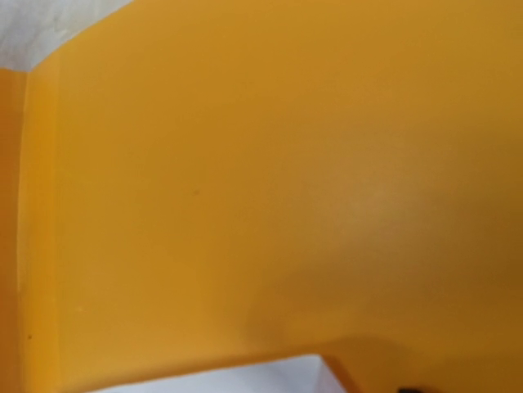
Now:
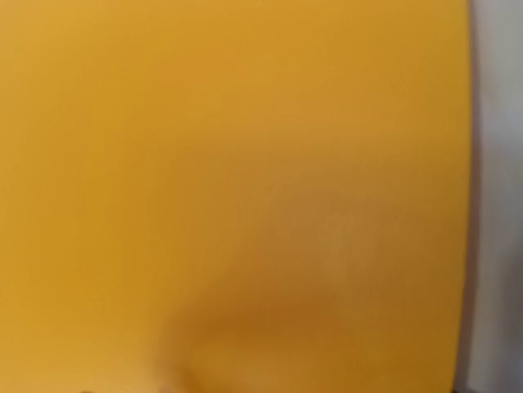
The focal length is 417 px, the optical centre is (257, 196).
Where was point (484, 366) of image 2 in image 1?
out of view
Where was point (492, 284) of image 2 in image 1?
out of view
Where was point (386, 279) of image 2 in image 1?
out of view
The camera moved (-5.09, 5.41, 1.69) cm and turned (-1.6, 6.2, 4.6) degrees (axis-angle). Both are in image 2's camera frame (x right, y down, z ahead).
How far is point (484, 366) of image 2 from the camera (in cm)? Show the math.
Match in image 1: out of view, so can't triangulate
Estimated depth: about 9.2 cm
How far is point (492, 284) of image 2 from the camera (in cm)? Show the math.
Match in image 1: out of view, so can't triangulate
Estimated depth: about 9.4 cm
